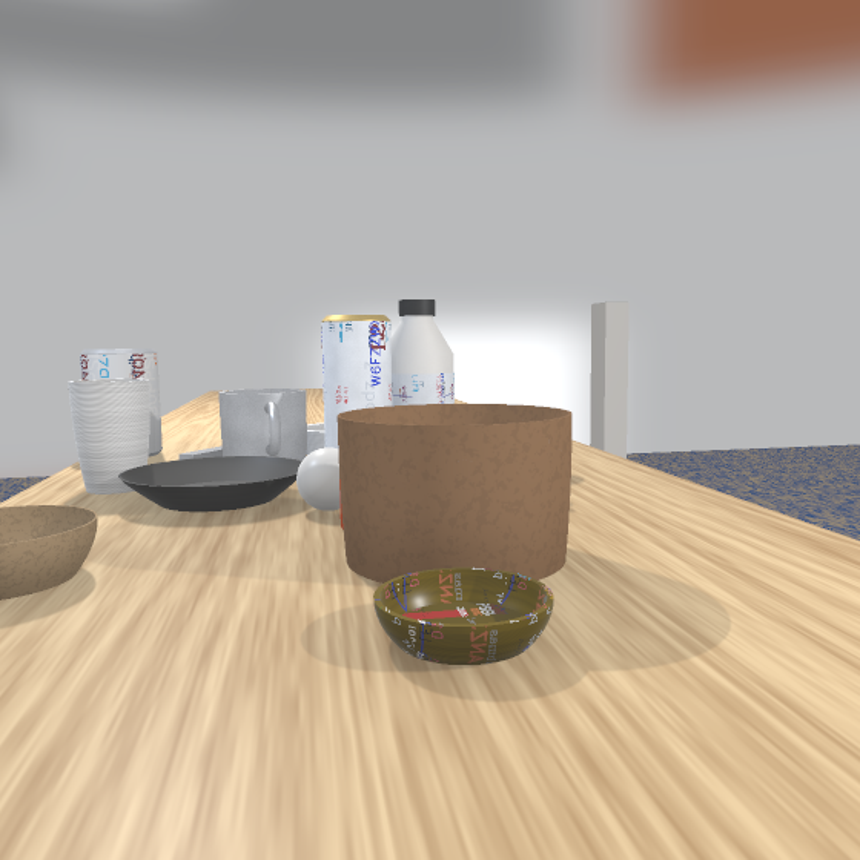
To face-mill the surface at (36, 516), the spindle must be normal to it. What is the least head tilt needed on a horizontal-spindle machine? 10 deg
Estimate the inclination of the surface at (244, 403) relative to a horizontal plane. 89 deg
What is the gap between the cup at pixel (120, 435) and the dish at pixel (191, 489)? 0.5in
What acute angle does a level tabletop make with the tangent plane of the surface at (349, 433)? 90 deg
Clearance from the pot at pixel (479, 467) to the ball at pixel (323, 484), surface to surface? 2.4in
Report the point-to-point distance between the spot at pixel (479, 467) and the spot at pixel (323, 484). 7.2in
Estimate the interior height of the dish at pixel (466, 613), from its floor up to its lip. 0.5in
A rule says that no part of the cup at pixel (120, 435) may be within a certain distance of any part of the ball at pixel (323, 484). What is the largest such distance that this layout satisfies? 6.1in
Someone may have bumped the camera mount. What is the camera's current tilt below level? 7 deg
